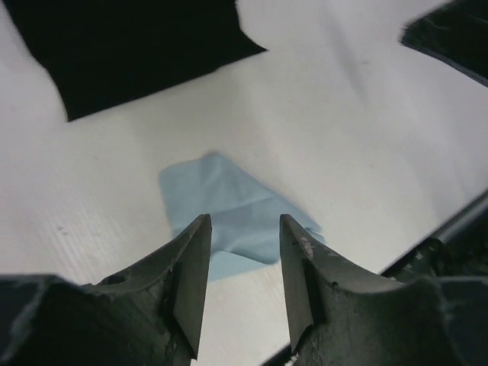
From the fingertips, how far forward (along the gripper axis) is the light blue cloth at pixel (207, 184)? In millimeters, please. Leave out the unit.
80
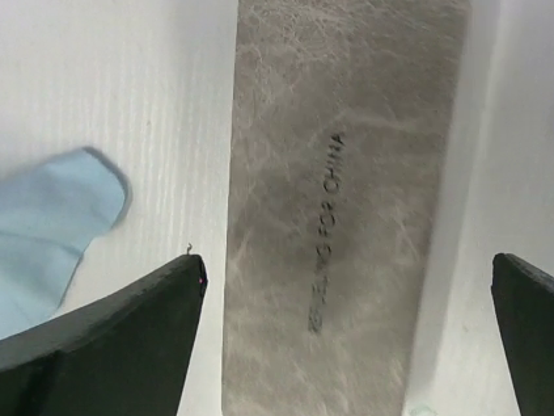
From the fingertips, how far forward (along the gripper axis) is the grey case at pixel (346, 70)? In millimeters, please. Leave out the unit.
40
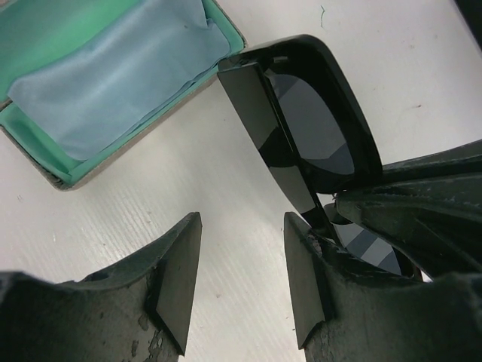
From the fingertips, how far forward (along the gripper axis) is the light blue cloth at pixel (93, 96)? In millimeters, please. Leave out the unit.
90
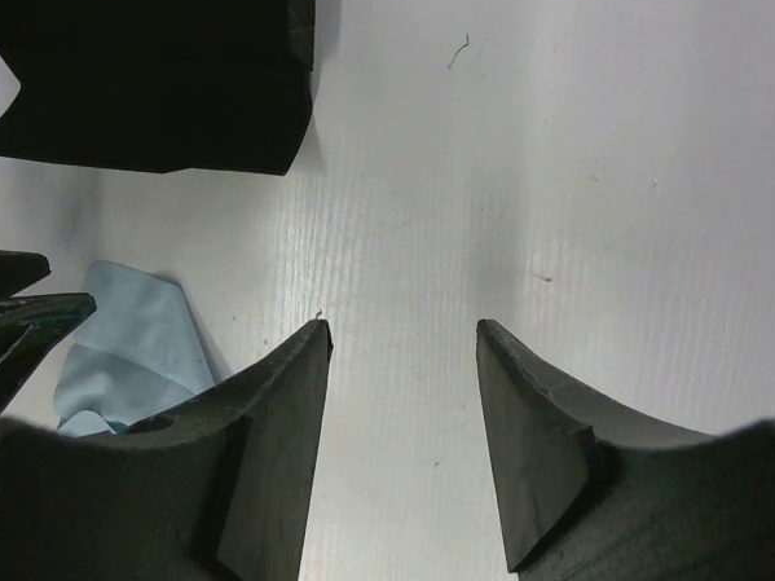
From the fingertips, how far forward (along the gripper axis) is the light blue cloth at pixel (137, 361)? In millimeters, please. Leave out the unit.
54
